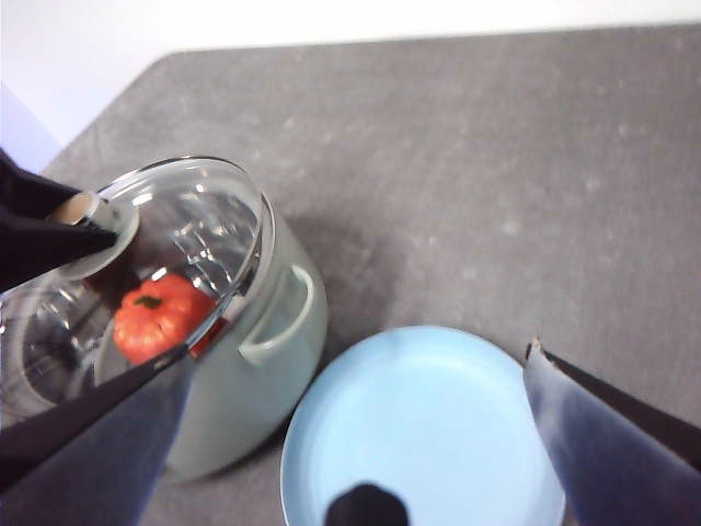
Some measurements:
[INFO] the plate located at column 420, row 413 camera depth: 38.7 cm.
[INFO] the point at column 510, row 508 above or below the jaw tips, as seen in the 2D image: Below.
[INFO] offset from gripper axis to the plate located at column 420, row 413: Right: 4.8 cm, then down: 17.8 cm.
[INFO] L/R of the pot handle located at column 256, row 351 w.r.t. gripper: Left.
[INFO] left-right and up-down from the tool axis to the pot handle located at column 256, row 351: Left: 6.7 cm, then down: 10.1 cm.
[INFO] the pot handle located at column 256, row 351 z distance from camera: 32.7 cm.
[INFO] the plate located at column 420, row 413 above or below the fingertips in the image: Below.
